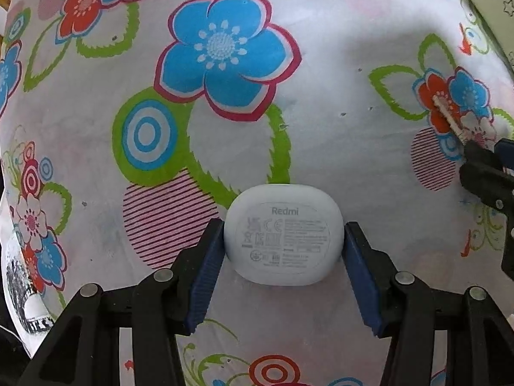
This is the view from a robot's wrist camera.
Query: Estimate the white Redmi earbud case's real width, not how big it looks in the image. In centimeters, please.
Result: 5.1 cm
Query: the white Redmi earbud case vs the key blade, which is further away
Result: the key blade
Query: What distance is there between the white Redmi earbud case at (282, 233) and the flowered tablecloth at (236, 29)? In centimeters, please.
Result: 12.0 cm
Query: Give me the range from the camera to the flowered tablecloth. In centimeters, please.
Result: 14.6 cm
